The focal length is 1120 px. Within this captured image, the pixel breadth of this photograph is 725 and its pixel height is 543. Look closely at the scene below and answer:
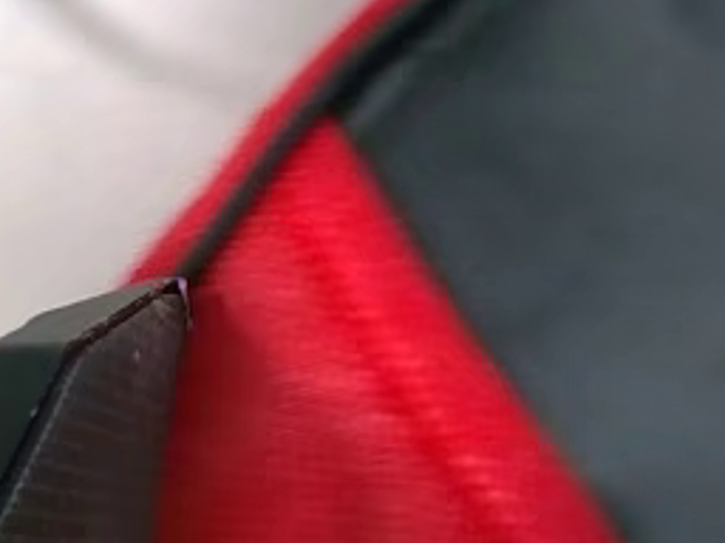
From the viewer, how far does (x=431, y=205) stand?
11.1 cm

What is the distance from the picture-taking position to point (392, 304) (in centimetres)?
10.6

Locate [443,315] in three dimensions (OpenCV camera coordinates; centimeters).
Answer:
(0.8, 0.4, 10.5)

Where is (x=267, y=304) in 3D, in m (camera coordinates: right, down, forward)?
(-0.009, 0.003, 0.110)

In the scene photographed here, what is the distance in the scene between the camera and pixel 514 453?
0.326 feet

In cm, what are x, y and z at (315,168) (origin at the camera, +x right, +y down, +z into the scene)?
(-0.5, -1.0, 11.3)

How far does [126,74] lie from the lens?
0.14 metres

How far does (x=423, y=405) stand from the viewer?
10.2 centimetres

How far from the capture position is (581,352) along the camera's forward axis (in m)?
0.10

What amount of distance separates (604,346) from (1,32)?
9.1 cm

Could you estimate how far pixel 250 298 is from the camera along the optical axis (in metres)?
0.11

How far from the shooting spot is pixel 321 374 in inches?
4.17

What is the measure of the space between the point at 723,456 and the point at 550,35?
0.05m

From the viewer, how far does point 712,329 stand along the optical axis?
10.5cm
